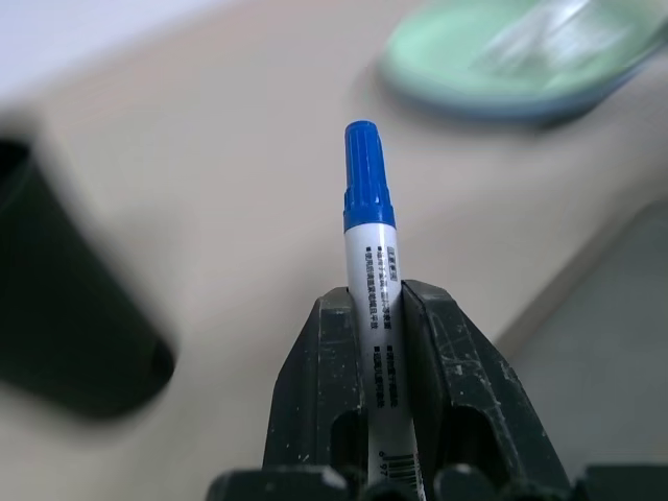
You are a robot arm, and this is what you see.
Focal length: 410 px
is pixel x=292, y=370 further away than 0.03 m from cam -> yep
is pixel x=564, y=366 further away than 0.3 m from cam -> nope
is pixel x=613, y=275 further away than 0.09 m from cam -> yep
is pixel x=483, y=405 further away than 0.03 m from cam -> yep
is pixel x=619, y=278 further away than 0.087 m from cam -> yep
is pixel x=531, y=412 further away than 0.03 m from cam -> yep
